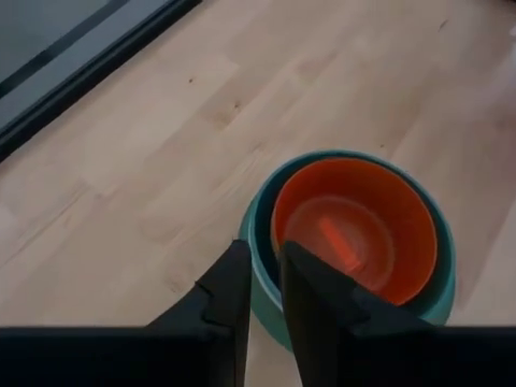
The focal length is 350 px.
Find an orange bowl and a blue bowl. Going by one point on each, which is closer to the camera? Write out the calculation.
Orange bowl: at (352, 213), depth ≈ 29.6 cm
Blue bowl: at (430, 305), depth ≈ 23.6 cm
Compare the depths: 23.6 < 29.6
Answer: blue bowl
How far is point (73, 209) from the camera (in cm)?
36.7
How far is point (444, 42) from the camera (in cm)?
47.6
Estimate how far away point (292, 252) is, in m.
0.096
